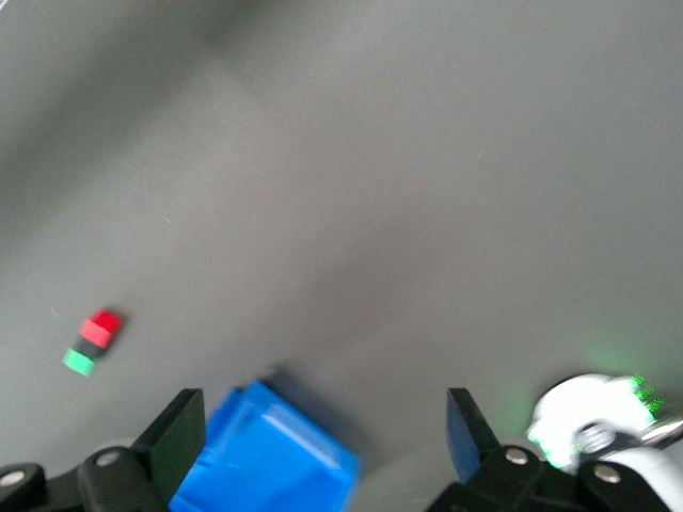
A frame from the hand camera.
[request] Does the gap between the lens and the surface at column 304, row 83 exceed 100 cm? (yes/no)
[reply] No
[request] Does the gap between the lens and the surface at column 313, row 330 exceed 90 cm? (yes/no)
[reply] No
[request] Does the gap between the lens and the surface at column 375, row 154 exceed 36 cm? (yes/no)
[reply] Yes
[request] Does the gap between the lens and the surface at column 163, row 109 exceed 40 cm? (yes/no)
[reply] Yes
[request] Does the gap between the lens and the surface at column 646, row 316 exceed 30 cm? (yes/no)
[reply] Yes
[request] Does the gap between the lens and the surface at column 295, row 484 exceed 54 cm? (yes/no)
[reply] Yes
